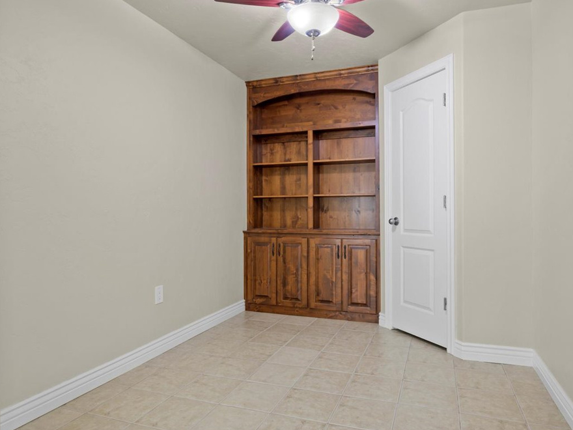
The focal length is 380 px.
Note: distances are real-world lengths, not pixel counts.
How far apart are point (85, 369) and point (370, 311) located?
2.49 meters

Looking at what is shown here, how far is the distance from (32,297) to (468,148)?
2.95m

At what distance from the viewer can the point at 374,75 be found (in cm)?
385

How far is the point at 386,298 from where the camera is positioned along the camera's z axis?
3612 millimetres

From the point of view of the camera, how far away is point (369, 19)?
290 cm

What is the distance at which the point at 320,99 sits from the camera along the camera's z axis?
4.30 m

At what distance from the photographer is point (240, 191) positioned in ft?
14.1

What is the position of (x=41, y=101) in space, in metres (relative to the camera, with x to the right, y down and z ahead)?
(-1.34, -0.62, 2.13)

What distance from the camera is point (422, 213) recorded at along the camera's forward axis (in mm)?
3214

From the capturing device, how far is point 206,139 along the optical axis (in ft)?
12.0

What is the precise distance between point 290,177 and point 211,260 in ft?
4.54

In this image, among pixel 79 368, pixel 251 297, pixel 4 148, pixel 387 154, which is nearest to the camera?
pixel 4 148

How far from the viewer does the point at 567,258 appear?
204cm

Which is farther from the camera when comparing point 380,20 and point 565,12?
point 380,20

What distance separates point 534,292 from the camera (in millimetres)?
2604

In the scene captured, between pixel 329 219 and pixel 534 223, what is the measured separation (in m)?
2.09

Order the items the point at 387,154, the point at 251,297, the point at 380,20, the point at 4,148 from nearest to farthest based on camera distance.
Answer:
the point at 4,148 → the point at 380,20 → the point at 387,154 → the point at 251,297

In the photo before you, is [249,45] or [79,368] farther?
[249,45]

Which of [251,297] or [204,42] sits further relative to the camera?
[251,297]

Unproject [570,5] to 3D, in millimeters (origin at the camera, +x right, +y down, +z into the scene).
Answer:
(1511, -1116, 1980)

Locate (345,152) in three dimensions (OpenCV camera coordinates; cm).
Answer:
(66, -69, 422)

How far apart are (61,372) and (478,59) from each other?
3.43 m

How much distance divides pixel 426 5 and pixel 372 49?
795 millimetres
